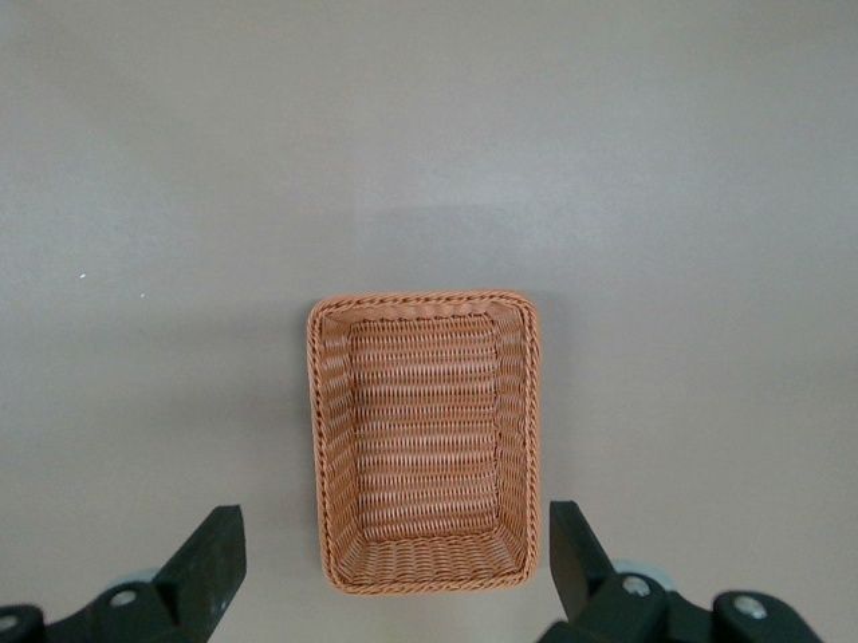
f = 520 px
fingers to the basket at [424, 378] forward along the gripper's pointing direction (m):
0.44
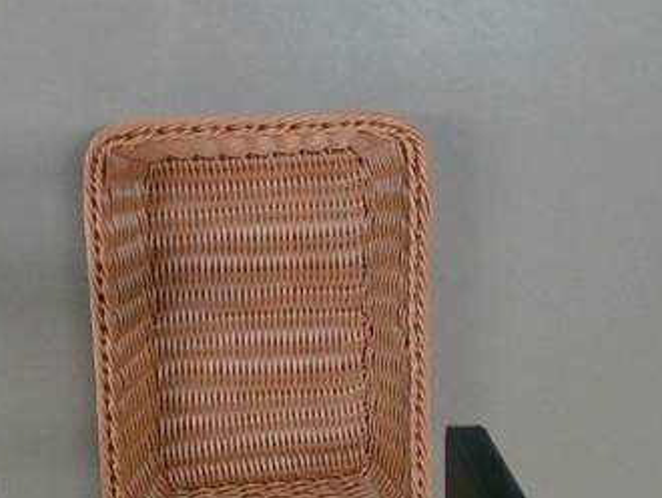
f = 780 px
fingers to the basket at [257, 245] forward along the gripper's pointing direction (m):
0.44
